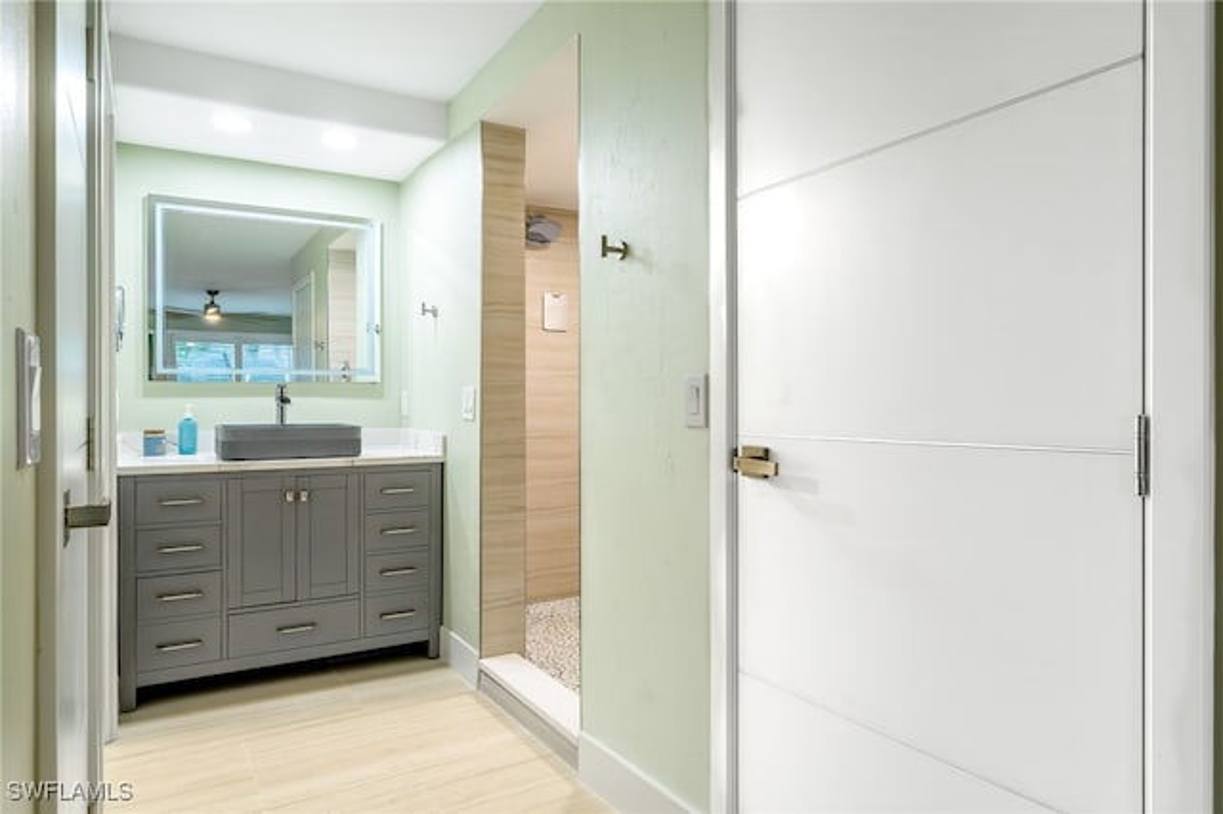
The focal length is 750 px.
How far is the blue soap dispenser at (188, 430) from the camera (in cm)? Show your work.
Endpoints: (188, 405), (188, 455)
Real span ≈ 21.5 cm
Span in the image = 455 - 405 = 50 px
Distance = focal length · real span / span in the image = 750 · 21.5 / 50 = 322.5 cm
